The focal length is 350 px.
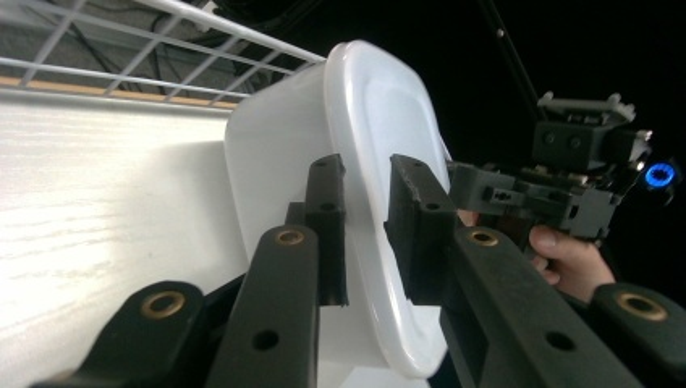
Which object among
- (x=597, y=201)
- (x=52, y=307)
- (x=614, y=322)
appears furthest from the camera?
(x=52, y=307)

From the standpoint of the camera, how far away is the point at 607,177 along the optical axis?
0.793 feet

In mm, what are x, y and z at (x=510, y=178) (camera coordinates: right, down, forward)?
(97, -9, 202)

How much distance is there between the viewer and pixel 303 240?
73 millimetres

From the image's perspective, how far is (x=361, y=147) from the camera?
5.02 inches

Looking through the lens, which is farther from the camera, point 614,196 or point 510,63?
point 510,63

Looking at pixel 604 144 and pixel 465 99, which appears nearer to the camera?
pixel 604 144

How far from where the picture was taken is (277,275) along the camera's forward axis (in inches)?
2.44

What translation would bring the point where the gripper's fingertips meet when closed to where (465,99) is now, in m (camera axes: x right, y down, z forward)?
(0.334, -0.260, 0.866)

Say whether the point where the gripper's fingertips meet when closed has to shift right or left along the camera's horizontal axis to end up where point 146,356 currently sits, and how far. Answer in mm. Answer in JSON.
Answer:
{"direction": "left", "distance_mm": 31}

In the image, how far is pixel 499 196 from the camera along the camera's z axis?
0.646 feet

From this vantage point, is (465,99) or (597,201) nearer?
(597,201)

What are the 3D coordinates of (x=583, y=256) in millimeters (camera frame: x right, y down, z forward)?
(161, 42, 234)

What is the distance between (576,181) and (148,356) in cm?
26.5

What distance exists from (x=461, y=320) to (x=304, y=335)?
37 mm

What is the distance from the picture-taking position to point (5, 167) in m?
0.251

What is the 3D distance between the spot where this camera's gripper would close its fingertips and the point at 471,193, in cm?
10.5

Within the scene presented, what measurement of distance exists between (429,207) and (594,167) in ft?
0.710

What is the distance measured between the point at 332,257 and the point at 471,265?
0.032 meters

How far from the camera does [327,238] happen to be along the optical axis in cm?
8.1

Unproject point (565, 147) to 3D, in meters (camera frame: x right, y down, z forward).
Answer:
(0.154, -0.032, 0.242)

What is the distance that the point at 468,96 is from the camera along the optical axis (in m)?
0.970

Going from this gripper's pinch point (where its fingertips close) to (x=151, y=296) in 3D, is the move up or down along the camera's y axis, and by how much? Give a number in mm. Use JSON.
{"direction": "down", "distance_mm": 22}

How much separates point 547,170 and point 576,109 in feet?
0.159

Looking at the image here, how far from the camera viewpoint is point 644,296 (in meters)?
0.059

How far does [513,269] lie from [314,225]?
42mm

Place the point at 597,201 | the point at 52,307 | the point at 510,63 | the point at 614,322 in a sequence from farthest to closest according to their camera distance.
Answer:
the point at 510,63
the point at 52,307
the point at 597,201
the point at 614,322
